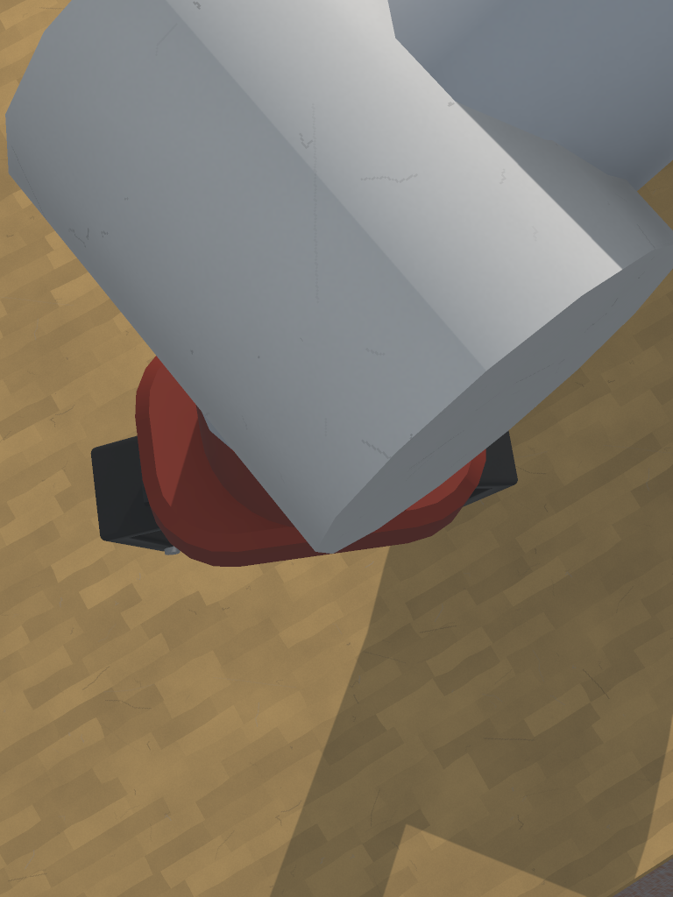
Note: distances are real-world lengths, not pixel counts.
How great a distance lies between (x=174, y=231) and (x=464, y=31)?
50mm

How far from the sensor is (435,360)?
0.613ft

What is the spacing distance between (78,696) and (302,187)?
0.66 metres

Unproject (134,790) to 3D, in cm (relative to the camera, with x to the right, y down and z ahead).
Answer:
(-11.6, 19.6, 79.4)

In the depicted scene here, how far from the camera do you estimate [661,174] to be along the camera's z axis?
0.88 m

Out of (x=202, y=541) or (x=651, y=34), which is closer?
(x=651, y=34)

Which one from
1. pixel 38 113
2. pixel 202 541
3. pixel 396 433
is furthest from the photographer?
pixel 202 541

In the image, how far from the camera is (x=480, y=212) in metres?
0.19

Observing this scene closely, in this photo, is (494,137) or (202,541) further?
(202,541)

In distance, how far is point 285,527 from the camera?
342mm

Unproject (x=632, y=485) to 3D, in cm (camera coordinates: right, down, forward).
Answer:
(17.9, 2.3, 83.6)

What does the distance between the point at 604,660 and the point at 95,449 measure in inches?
19.44

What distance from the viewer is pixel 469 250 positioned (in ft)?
0.62

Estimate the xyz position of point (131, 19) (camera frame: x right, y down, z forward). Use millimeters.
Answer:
(-29, -62, 199)

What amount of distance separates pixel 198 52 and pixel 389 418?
5.9 cm

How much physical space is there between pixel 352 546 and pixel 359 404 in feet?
0.57

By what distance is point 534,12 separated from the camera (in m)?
0.20

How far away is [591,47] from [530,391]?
61 millimetres

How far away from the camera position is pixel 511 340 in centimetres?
18.6

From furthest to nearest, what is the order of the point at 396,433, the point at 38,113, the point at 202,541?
1. the point at 202,541
2. the point at 38,113
3. the point at 396,433

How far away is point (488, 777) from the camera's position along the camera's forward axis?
2.614ft

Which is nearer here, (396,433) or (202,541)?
(396,433)

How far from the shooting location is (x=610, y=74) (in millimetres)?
198
